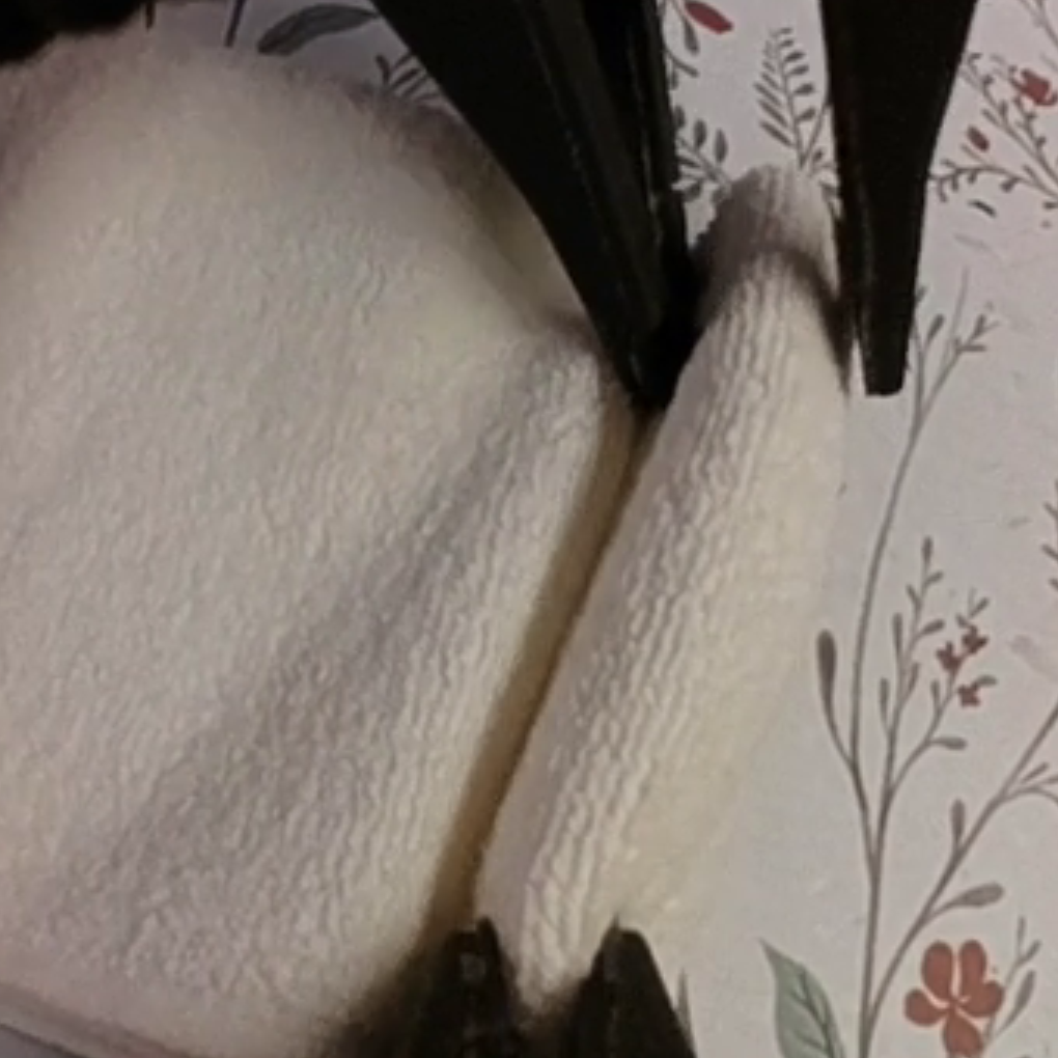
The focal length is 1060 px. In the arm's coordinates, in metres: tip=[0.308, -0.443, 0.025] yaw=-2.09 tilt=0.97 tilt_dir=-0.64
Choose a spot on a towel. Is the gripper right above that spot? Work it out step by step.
Towel: at (135, 574)
Where the gripper would land: (543, 973)
Error right in the image ≈ -0.046 m
Error up in the image ≈ 0.043 m
Image right, in the arm's axes = (cos(yaw), sin(yaw)) = (cos(-2.09), sin(-2.09)) = (-0.496, -0.868)
Image up, in the arm's axes = (-sin(yaw), cos(yaw)) = (0.868, -0.496)
Move = error right × image right + error up × image up = -0.046 × (-0.496, -0.868) + 0.043 × (0.868, -0.496) = (0.060, 0.019) m
Target = tip + move = (0.308, -0.443) + (0.060, 0.019) = (0.368, -0.424) m
Distance to move = √(0.060² + 0.019²) = 0.063 m
Lined up (within 0.02 m)? 0.063 ≥ 0.02, so no
